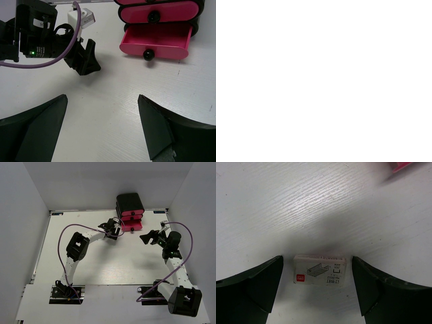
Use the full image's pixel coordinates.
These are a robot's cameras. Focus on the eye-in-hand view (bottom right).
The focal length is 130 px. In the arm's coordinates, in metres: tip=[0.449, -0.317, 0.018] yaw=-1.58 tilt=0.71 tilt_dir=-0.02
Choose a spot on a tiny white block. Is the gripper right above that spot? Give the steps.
Tiny white block: pixel (320, 270)
Going straight down, the gripper lands at: (316, 259)
Offset right in the picture ≈ 0.004 m
Offset up in the picture ≈ -0.008 m
Picture right, in the arm's axes = (cos(yaw), sin(yaw)) = (cos(-1.58), sin(-1.58)) = (-0.009, -1.000)
Picture up, in the arm's axes = (-sin(yaw), cos(yaw)) = (1.000, -0.009)
Move = offset right × picture right + offset up × picture up = 0.004 × (-0.009, -1.000) + (-0.008) × (1.000, -0.009) = (-0.008, -0.004) m
New position = tip + move = (0.449, -0.317) + (-0.008, -0.004) = (0.441, -0.321) m
Distance to move = √((-0.008)² + (-0.004)²) = 0.009 m
Lined up (within 0.02 m)? 0.009 < 0.02, so yes
